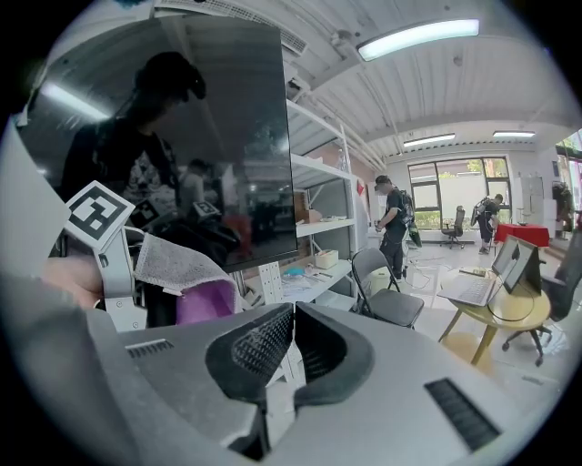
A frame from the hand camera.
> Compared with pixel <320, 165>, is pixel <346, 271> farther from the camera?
Yes
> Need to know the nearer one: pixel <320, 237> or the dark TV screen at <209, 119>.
The dark TV screen at <209, 119>
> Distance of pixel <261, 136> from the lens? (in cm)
Roughly 21.5 cm
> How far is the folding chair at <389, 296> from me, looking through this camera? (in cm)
Roughly 96.8 cm
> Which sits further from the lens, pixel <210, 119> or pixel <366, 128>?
Pixel <366, 128>
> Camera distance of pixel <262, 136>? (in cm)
Roughly 21.6 cm
